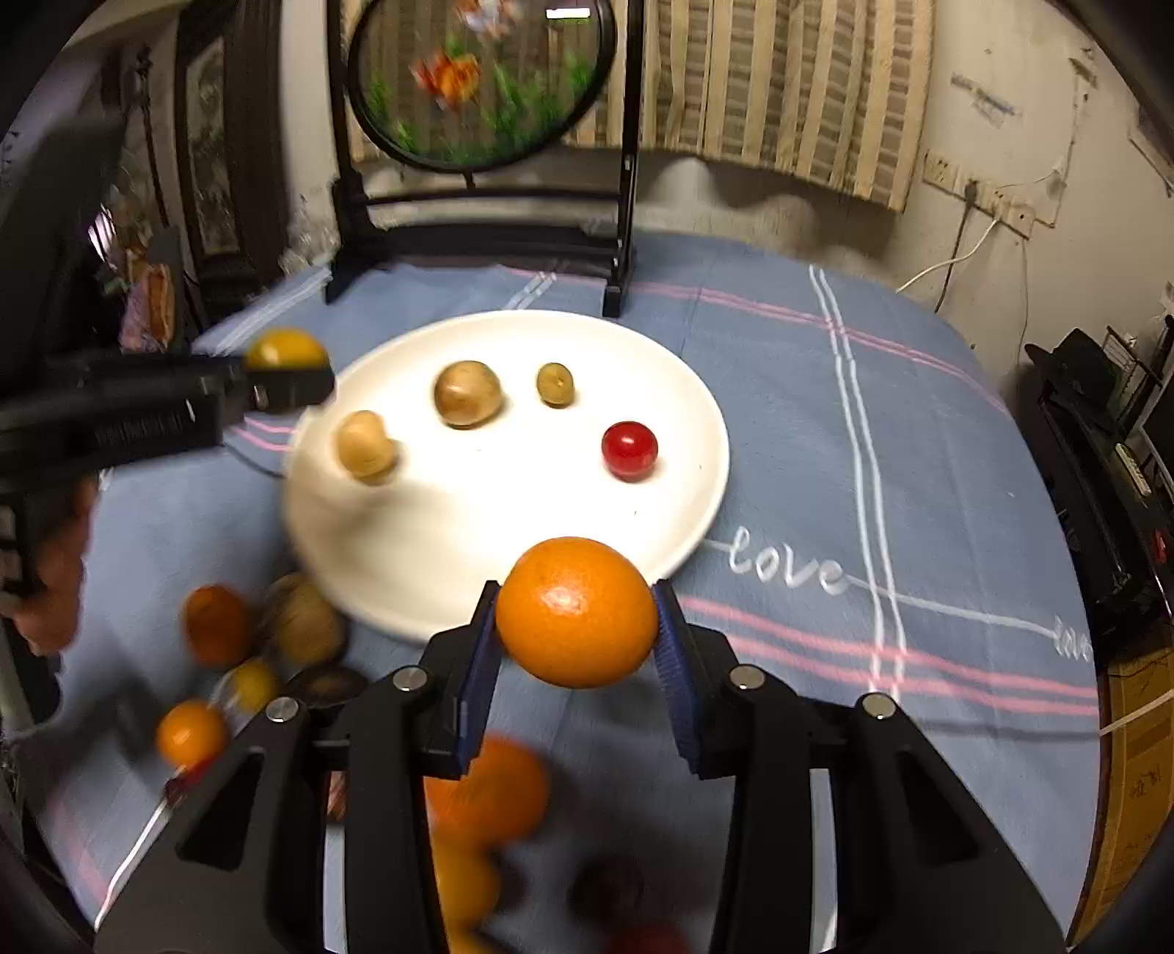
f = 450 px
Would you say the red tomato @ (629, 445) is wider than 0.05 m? no
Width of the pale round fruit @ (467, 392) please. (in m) Just about 0.043 m.
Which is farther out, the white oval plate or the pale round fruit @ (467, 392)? The pale round fruit is the more distant one.
